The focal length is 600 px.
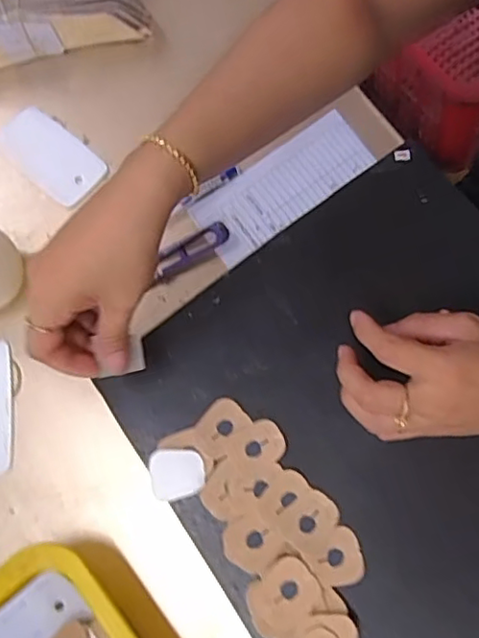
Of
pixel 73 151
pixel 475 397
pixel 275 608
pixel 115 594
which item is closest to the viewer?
pixel 475 397

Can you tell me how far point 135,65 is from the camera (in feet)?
1.791

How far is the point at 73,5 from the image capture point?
514 millimetres

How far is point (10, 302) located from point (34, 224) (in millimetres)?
71

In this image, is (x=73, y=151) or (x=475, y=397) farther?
(x=73, y=151)

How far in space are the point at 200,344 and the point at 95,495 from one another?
13.5 cm

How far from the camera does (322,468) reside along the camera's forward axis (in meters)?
0.407

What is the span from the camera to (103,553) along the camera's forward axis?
44.6 centimetres

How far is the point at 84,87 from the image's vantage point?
54.8 cm

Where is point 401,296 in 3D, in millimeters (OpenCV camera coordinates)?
(120, -16, 431)

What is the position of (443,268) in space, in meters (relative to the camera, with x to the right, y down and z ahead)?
(0.151, -0.037, 0.429)

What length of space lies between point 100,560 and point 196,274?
0.220 m

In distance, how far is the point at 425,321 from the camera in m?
0.368

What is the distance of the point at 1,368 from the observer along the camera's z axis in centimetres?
49.8

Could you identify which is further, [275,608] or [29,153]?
[29,153]

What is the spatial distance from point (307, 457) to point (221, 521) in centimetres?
7.1

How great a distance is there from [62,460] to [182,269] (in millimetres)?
169

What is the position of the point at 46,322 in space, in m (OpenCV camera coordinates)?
(-0.110, 0.002, 0.368)

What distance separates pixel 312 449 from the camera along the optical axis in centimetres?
41.2

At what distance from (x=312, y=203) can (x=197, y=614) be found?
316 millimetres

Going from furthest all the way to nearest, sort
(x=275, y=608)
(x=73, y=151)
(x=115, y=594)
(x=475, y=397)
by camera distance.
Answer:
(x=73, y=151)
(x=115, y=594)
(x=275, y=608)
(x=475, y=397)

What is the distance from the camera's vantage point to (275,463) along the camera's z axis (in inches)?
16.20
